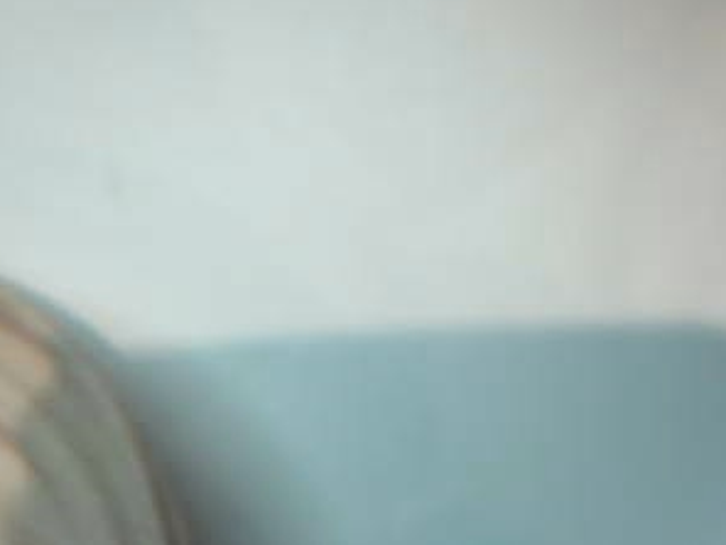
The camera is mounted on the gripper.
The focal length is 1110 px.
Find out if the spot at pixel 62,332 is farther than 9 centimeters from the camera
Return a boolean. true
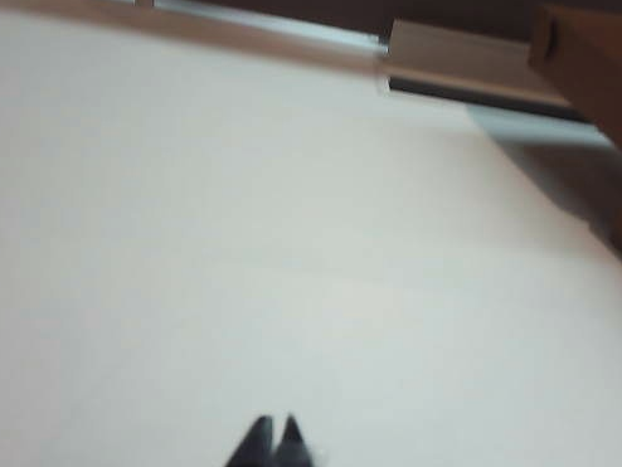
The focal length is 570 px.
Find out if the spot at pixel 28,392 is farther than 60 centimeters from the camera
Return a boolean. false
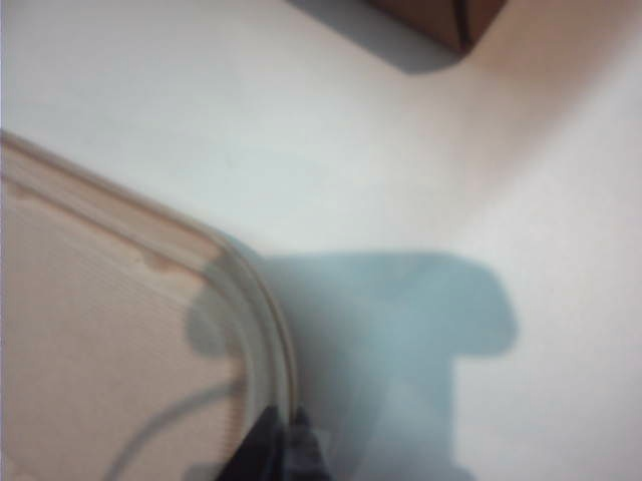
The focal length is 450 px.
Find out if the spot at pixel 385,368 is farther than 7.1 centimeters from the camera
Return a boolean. true
